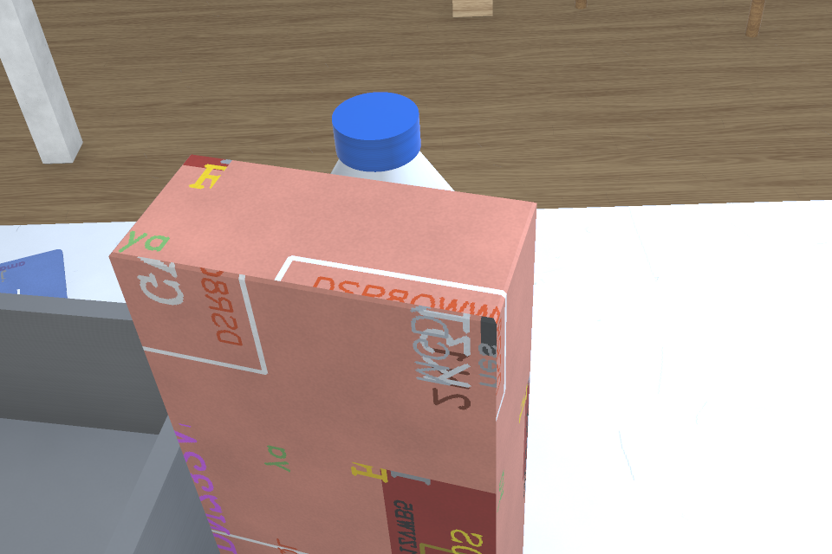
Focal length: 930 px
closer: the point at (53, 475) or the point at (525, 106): point at (53, 475)
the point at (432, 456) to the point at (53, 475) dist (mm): 226
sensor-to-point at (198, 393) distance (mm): 245
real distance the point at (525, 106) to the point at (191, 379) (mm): 1645
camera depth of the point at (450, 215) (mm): 220
